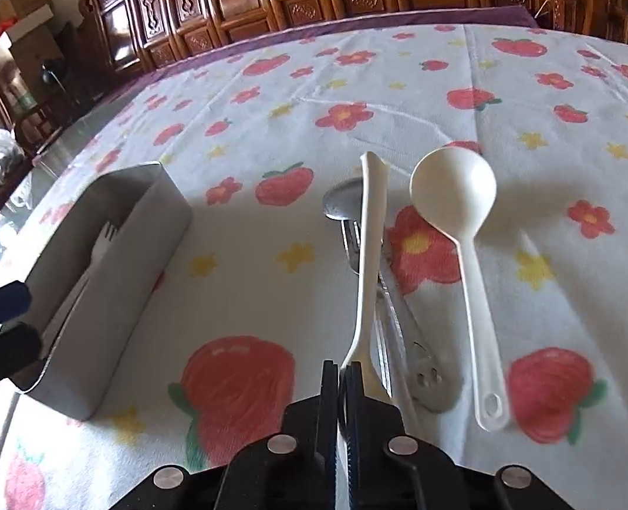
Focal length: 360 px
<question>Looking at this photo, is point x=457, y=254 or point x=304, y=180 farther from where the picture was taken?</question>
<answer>Point x=304, y=180.</answer>
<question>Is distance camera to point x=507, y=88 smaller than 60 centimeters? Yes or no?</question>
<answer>Yes.</answer>
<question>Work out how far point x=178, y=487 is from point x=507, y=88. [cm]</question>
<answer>40.2 centimeters.</answer>
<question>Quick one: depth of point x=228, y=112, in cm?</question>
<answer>43.7 centimeters.</answer>
